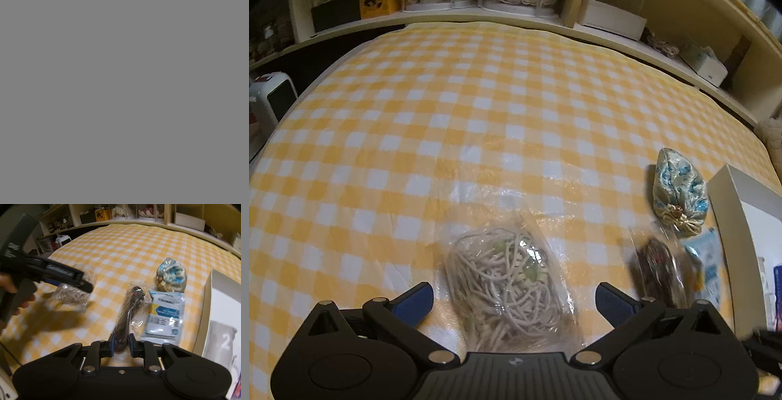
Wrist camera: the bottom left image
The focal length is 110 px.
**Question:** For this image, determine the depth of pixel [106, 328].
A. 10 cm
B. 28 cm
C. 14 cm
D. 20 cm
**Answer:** D

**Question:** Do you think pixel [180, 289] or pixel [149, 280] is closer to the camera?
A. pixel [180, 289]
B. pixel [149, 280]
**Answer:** A

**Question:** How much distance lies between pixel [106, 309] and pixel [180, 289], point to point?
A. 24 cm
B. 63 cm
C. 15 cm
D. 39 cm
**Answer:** C

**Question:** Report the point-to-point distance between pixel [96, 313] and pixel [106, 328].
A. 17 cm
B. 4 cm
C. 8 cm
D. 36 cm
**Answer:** B

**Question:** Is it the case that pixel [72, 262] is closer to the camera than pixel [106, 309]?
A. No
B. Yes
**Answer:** A

